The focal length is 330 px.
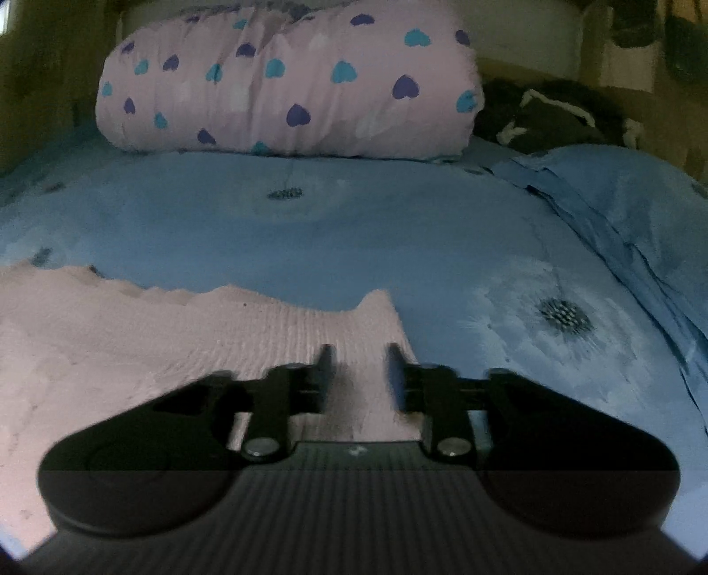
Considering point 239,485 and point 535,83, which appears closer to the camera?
point 239,485

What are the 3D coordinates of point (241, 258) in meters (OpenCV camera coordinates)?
(-0.109, -0.015, 0.290)

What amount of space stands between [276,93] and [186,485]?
0.561 m

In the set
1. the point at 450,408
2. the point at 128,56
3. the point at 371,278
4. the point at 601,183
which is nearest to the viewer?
the point at 450,408

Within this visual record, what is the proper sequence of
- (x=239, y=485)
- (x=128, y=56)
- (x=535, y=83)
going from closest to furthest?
(x=239, y=485) → (x=128, y=56) → (x=535, y=83)

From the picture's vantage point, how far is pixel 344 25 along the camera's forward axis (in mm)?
441

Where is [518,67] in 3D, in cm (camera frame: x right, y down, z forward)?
(55.2, -72.2, 87.9)

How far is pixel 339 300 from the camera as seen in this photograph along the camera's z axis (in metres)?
0.247

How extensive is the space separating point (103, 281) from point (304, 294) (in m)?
0.189

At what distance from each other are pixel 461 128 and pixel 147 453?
22.57 inches

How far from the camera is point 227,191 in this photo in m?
0.436

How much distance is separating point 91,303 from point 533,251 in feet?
1.407

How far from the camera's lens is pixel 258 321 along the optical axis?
18.6 cm

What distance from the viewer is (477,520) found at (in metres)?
0.037

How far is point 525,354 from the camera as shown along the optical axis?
0.205 m

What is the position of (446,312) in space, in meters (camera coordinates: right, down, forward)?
(0.064, 0.028, 0.240)

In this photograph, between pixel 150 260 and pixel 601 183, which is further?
pixel 601 183

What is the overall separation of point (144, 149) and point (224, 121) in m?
0.271

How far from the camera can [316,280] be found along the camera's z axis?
0.266 meters

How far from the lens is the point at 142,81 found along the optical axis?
482 millimetres

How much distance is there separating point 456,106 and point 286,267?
15.37 inches

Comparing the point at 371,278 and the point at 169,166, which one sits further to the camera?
the point at 169,166

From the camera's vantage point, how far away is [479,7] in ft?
2.559
